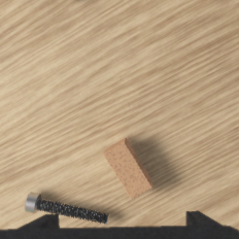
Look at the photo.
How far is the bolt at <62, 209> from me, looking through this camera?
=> about 36.3 cm
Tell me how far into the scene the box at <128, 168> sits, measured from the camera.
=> about 33.5 cm
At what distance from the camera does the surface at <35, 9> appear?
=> about 36.8 cm
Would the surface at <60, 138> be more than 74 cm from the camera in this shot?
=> no
